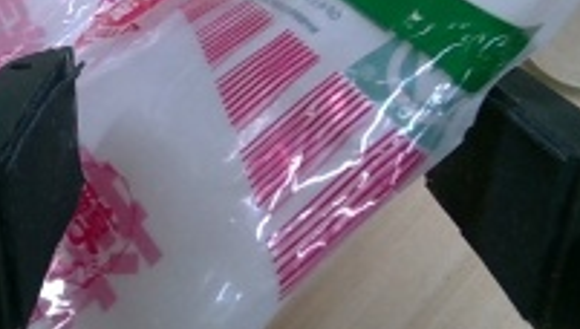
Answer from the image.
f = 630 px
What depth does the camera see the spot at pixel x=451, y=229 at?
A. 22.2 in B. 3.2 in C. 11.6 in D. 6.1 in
D.
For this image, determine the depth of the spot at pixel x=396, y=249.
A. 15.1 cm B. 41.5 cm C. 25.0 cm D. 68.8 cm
A.
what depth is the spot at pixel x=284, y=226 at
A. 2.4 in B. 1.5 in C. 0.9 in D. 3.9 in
D.
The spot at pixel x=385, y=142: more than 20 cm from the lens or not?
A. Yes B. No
B.
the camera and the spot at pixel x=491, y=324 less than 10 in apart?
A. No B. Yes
B.
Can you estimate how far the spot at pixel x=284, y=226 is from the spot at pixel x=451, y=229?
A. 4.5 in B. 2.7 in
B.
